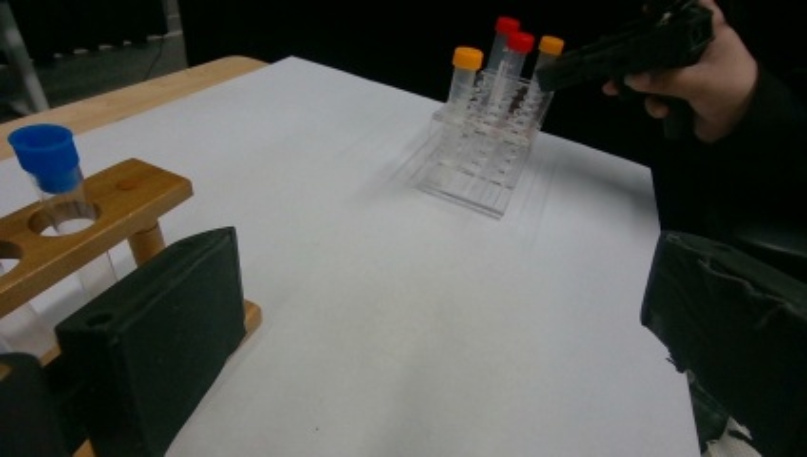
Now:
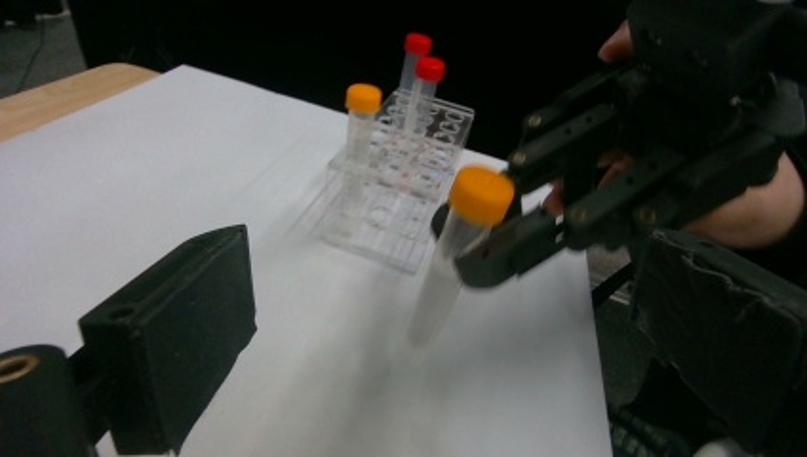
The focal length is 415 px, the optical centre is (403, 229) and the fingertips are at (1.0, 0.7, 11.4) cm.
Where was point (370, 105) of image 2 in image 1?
[473, 63]
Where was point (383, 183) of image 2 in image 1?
[479, 132]
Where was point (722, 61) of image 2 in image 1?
out of view
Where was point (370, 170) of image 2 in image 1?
[468, 121]
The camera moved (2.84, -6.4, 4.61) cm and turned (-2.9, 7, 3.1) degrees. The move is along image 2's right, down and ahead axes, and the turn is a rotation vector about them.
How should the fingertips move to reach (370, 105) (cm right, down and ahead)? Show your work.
Same point in image 1: (473, 63)
Lens distortion: small
Without the rotation = (473, 63) rotated by (2.9, -7, -3.1) degrees = (413, 38)
Shift in y = 38 - 105 = -67 px
Pixels from centre = 38 - 229 = -191 px
Depth = (focal length * move down - pixels from centre * move ahead) / shift = (415 * (-6.4) - (-191) * 4.61) / (-67) = (-2656 - (-880.51)) / (-67) = -1775.49 / (-67) = 26.5 cm
Right of the camera = (x - centre x) * depth / focal length = (370 - 403) * 26.5 / 415 = -2.1 cm
Down from the camera = (y - centre y) * depth / focal length = (105 - 229) * 26.5 / 415 = -7.9 cm
Offset = (right, down, depth) - fingertips = (-2.1, -7.9, 26.5) - (1.0, 0.7, 11.4) = (-3.1, -8.6, 15.1) cm
Between the fingers? no
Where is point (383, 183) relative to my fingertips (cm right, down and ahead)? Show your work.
Same point in image 1: (479, 132)
Lens distortion: small
Without the rotation = (479, 132) rotated by (2.9, -7, -3.1) degrees = (422, 108)
Shift in y = 108 - 183 = -75 px
Pixels from centre = 108 - 229 = -121 px
Depth = (focal length * move down - pixels from centre * move ahead) / shift = (415 * (-6.4) - (-121) * 4.61) / (-75) = (-2656 - (-557.81)) / (-75) = -2098.19 / (-75) = 28.0 cm
Right of the camera = (x - centre x) * depth / focal length = (383 - 403) * 28.0 / 415 = -1.3 cm
Down from the camera = (y - centre y) * depth / focal length = (183 - 229) * 28.0 / 415 = -3.1 cm
Offset = (right, down, depth) - fingertips = (-1.3, -3.1, 28.0) - (1.0, 0.7, 11.4) = (-2.3, -3.8, 16.6) cm
Between the fingers? no
